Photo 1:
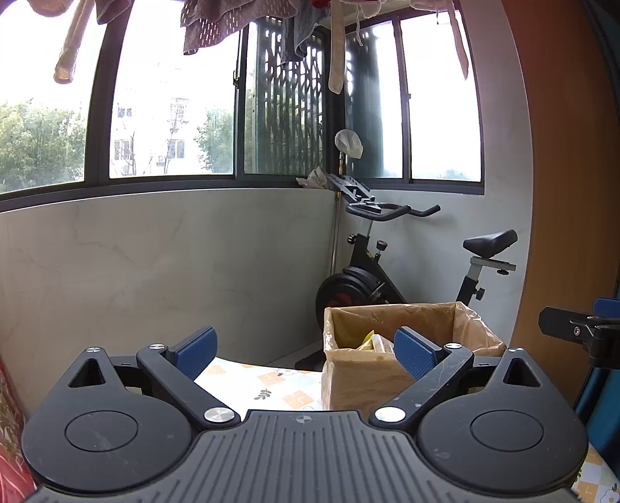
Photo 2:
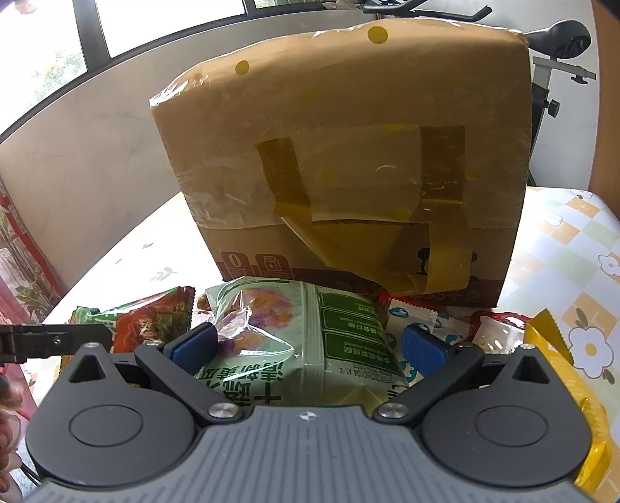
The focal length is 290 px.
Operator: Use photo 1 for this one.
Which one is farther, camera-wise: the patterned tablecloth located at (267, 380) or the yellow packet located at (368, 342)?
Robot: patterned tablecloth
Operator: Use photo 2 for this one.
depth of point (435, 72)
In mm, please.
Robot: 119
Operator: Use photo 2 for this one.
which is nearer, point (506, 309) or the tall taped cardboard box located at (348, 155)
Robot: tall taped cardboard box located at (348, 155)
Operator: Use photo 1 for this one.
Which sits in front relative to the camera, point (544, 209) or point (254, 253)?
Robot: point (544, 209)
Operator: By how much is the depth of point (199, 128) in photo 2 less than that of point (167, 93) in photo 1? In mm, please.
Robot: 904
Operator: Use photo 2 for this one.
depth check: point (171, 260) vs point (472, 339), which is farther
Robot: point (171, 260)
